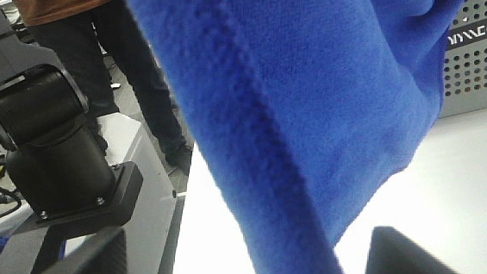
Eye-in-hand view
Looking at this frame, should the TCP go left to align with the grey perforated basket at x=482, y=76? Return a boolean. False
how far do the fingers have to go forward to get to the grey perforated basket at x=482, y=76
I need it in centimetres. About 34.0 cm
